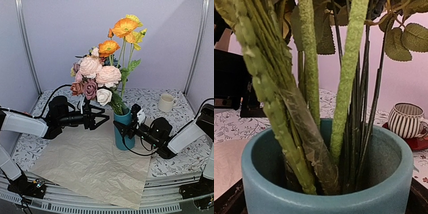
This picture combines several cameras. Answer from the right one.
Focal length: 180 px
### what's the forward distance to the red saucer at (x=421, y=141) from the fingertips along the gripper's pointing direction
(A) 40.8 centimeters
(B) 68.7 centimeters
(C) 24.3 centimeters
(C) 24.3 centimeters

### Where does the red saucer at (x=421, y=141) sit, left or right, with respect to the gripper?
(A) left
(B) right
(B) right

